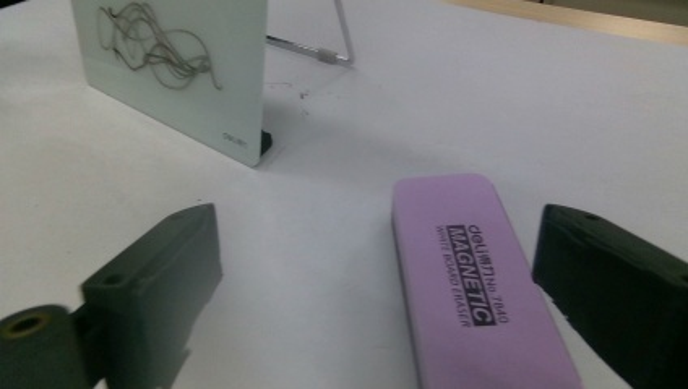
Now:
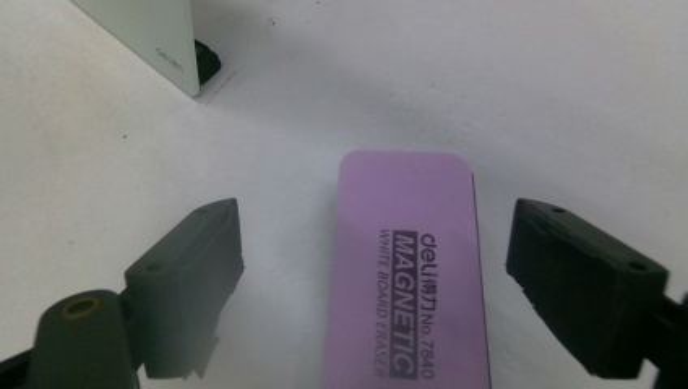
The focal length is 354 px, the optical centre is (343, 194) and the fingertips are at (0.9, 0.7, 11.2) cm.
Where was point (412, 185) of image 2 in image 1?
[451, 195]
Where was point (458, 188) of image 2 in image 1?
[485, 193]
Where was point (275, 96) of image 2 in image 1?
[319, 160]
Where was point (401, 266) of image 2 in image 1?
[459, 248]
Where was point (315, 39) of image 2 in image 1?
[343, 121]
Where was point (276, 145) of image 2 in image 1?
[328, 193]
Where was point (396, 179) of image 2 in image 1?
[438, 193]
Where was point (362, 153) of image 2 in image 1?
[408, 179]
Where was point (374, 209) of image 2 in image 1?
[427, 214]
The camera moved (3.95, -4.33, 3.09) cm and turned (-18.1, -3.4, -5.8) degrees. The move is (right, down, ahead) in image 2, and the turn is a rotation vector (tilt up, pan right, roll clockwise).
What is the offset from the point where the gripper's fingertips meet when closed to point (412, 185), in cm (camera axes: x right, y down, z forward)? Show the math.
In image 1: (451, 195)
Lens distortion: small
Without the rotation = (451, 195) rotated by (18.1, 3.4, 5.8) degrees = (485, 92)
Disparity in y = 92 - 185 = -93 px
Pixels from centre = 92 - 194 = -102 px
Depth = (focal length · move down - pixels from centre · move ahead) / disparity = (354 · (-4.33) - (-102) · 3.09) / (-93) = (-1532.82 - (-315.18)) / (-93) = -1217.64 / (-93) = 13.1 cm
Right of the camera = (x - centre x) · depth / focal length = (412 - 343) · 13.1 / 354 = 2.6 cm
Down from the camera = (y - centre y) · depth / focal length = (185 - 194) · 13.1 / 354 = -0.3 cm
From the fingertips = (right, down, depth) - fingertips = (2.6, -0.3, 13.1) - (0.9, 0.7, 11.2) = (1.7, -1.0, 1.9) cm
Would closing now pinch that exact spot? no
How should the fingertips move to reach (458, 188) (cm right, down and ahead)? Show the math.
In image 1: (485, 193)
Lens distortion: small
Without the rotation = (485, 193) rotated by (18.1, 3.4, 5.8) degrees = (523, 93)
Disparity in y = 93 - 188 = -95 px
Pixels from centre = 93 - 194 = -101 px
Depth = (focal length · move down - pixels from centre · move ahead) / disparity = (354 · (-4.33) - (-101) · 3.09) / (-95) = (-1532.82 - (-312.09)) / (-95) = -1220.73 / (-95) = 12.8 cm
Right of the camera = (x - centre x) · depth / focal length = (458 - 343) · 12.8 / 354 = 4.2 cm
Down from the camera = (y - centre y) · depth / focal length = (188 - 194) · 12.8 / 354 = -0.2 cm
From the fingertips = (right, down, depth) - fingertips = (4.2, -0.2, 12.8) - (0.9, 0.7, 11.2) = (3.3, -0.9, 1.6) cm
Would closing now pinch that exact spot? no
